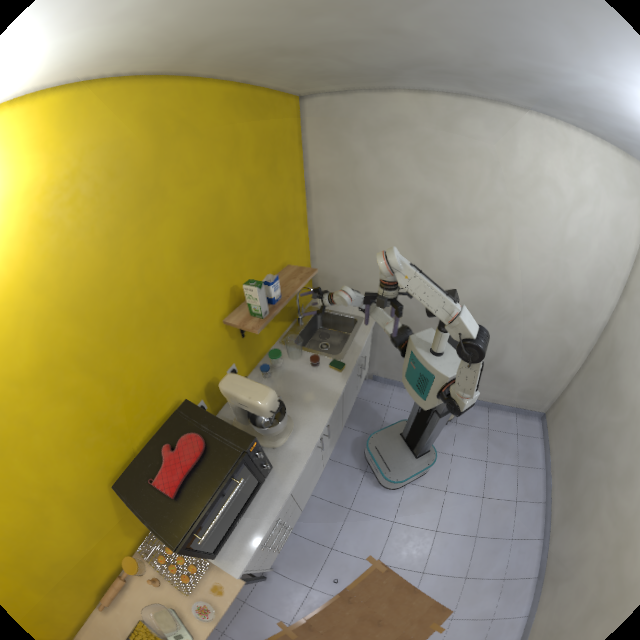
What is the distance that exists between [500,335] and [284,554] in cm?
242.4

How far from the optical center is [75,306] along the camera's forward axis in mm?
579

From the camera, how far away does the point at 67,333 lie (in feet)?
1.837

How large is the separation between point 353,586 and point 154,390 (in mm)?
1848

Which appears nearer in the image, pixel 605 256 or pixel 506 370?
pixel 605 256

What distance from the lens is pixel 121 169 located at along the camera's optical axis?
0.598 metres

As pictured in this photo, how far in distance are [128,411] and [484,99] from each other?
2.483 meters

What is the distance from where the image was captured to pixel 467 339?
0.722 metres

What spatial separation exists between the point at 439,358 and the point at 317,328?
1.339 meters

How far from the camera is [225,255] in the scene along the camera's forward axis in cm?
123.6

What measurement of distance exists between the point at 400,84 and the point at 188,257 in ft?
5.010

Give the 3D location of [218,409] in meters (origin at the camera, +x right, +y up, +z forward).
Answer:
(-0.614, -0.541, 1.416)

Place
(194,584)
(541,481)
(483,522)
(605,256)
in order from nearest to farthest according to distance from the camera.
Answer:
(194,584), (605,256), (483,522), (541,481)

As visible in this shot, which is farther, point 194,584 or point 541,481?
point 541,481

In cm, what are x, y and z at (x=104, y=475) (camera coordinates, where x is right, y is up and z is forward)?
(-92.6, -66.8, 68.7)

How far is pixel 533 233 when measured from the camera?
1250 mm

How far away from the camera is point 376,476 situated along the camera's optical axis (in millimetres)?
1776

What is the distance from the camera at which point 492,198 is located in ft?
4.187

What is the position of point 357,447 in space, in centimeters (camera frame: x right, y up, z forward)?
(33.4, -113.6, 209.3)

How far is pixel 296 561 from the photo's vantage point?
129.7cm

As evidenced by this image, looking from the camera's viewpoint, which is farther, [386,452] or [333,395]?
[386,452]

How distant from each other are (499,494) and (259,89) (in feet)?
11.263

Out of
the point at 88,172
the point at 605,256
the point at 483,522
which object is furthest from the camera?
the point at 483,522
